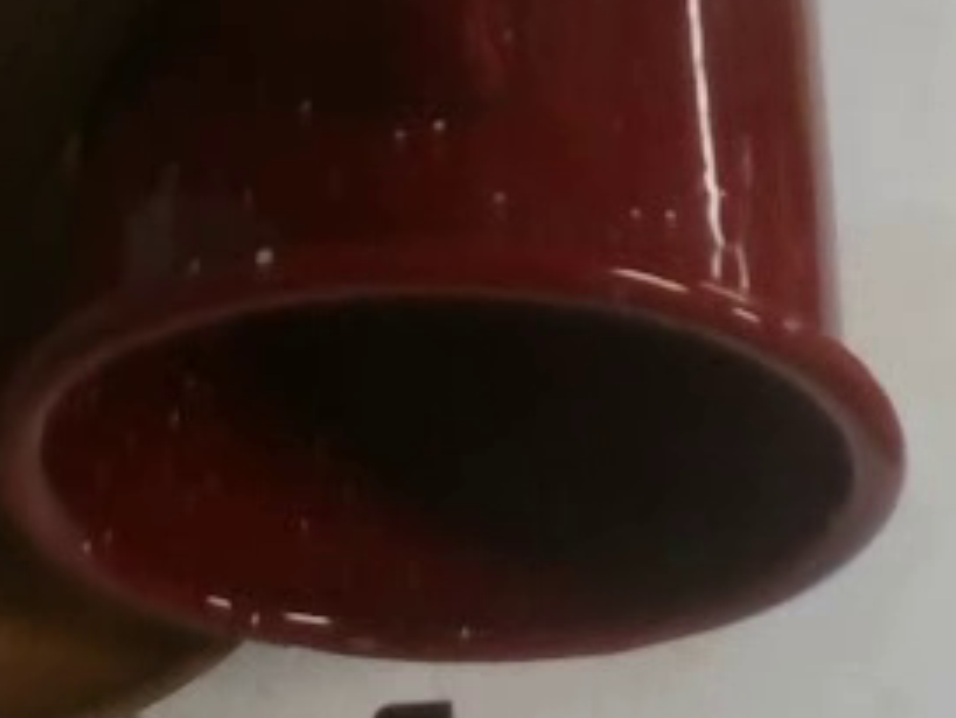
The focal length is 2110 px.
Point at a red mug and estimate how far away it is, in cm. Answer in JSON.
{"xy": [446, 359], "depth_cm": 29.7}
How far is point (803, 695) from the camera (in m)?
0.348
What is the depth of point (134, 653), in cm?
29.0
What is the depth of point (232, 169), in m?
0.209
